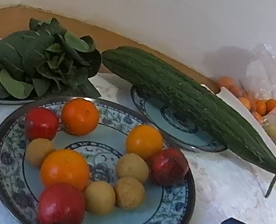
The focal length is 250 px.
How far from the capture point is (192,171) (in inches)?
10.35

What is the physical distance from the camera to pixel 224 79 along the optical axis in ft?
1.756

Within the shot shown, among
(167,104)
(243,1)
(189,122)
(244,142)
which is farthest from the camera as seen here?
(243,1)

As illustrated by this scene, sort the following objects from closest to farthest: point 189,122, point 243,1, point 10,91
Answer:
point 10,91 → point 189,122 → point 243,1

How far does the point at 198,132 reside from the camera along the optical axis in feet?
1.083

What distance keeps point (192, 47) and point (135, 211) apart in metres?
0.465

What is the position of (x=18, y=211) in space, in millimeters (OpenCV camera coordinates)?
(-74, 61, 135)

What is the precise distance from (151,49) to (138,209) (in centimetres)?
46.5

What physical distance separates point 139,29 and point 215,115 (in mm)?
368

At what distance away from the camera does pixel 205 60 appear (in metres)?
0.570

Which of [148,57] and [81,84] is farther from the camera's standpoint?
[148,57]

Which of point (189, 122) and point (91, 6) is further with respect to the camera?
point (91, 6)

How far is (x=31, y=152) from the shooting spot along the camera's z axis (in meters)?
0.175

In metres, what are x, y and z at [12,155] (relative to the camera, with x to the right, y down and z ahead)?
(-0.099, 0.032, 0.178)

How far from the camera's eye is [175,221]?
183 mm

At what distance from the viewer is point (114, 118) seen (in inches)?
10.54

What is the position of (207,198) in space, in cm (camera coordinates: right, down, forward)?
(7.4, 8.2, 23.9)

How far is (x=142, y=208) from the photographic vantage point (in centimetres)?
19.1

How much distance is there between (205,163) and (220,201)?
0.053 meters

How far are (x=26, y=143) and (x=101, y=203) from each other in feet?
0.286

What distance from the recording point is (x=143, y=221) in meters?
0.180

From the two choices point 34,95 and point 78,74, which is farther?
point 78,74

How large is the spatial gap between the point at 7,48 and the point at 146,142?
16.1 centimetres
